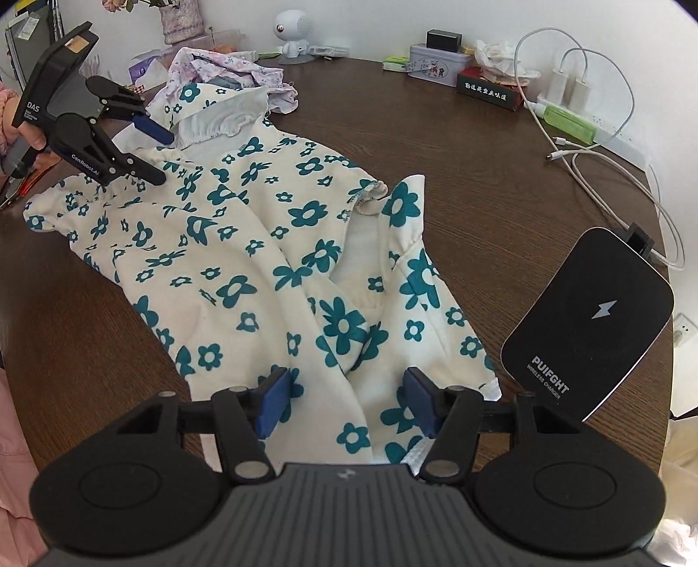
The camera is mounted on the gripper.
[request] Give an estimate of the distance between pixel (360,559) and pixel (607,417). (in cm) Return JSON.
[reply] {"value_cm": 22.0}
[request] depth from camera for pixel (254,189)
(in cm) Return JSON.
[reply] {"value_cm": 29.4}
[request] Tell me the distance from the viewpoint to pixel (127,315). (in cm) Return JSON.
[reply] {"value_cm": 24.9}
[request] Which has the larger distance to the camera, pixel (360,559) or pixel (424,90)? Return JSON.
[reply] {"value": "pixel (424,90)"}
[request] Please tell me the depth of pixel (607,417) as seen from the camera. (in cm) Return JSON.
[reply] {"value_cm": 16.1}
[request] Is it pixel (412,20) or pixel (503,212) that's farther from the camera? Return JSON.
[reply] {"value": "pixel (412,20)"}
